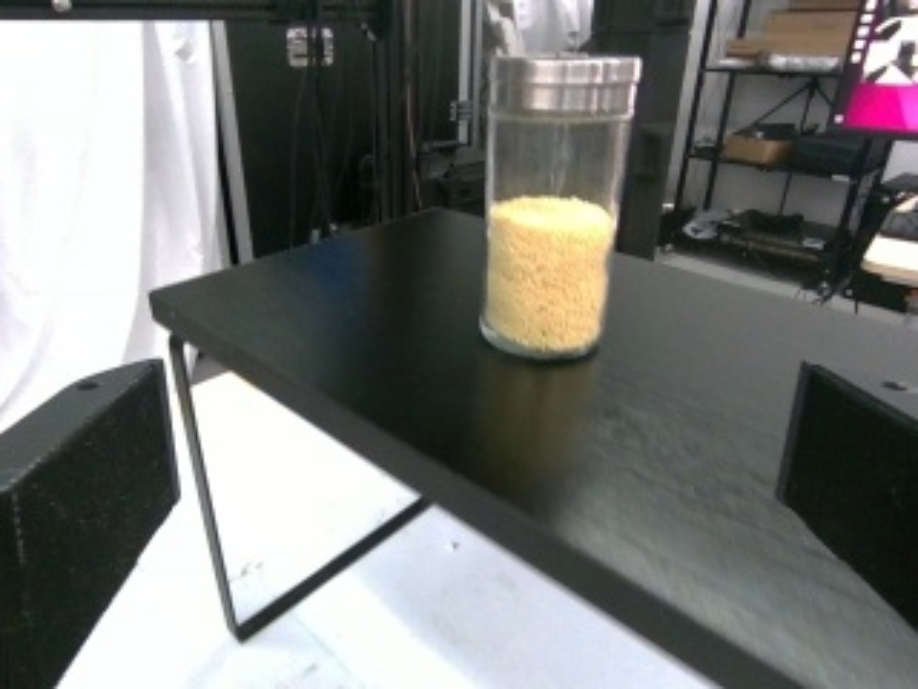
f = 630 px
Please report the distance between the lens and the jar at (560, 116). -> 189 mm.
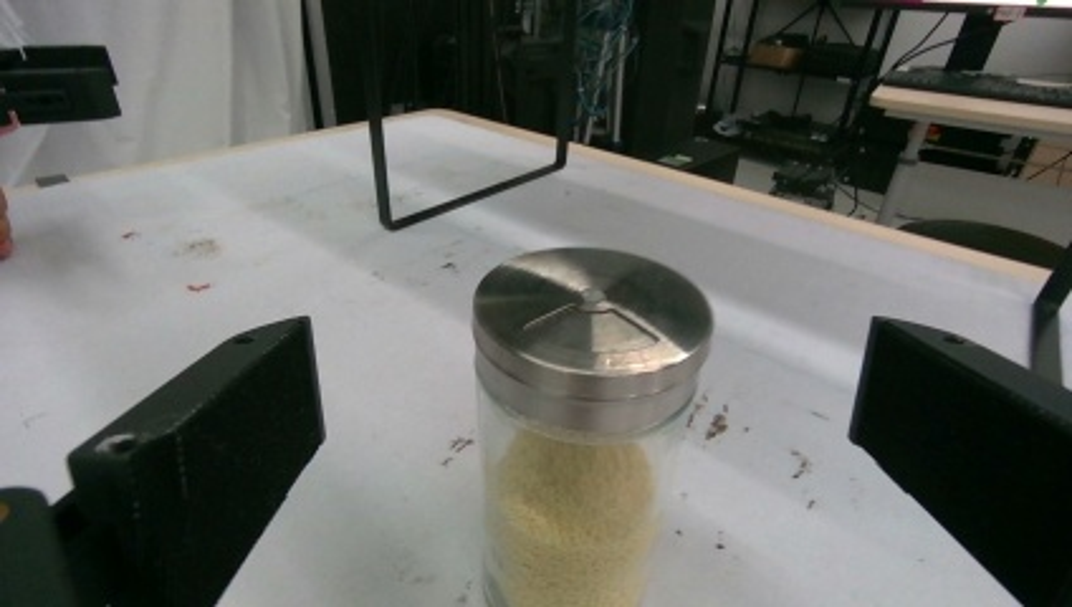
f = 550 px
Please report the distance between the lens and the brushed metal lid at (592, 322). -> 106 mm.
